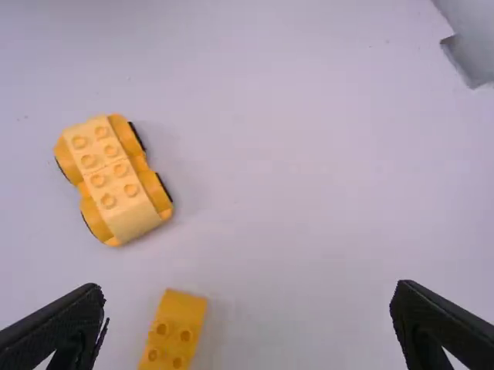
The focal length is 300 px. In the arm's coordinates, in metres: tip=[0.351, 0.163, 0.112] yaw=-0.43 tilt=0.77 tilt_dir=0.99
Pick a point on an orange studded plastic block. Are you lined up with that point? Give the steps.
Orange studded plastic block: at (177, 324)
Spot straight below the gripper: (222, 290)
Offset right in the image ~ -0.031 m
Offset up in the image ~ -0.021 m
Image right, in the arm's axes = (cos(yaw), sin(yaw)) = (cos(-0.43), sin(-0.43)) = (0.909, -0.417)
Image up, in the arm's axes = (-sin(yaw), cos(yaw)) = (0.417, 0.909)
Move = offset right * image right + offset up * image up = -0.031 * (0.909, -0.417) + (-0.021) * (0.417, 0.909) = (-0.037, -0.006) m
Target = tip + move = (0.351, 0.163) + (-0.037, -0.006) = (0.314, 0.157) m
Distance to move = sqrt((-0.037)**2 + (-0.006)**2) = 0.037 m
Lined up (within 0.02 m)? 0.037 >= 0.02, so no
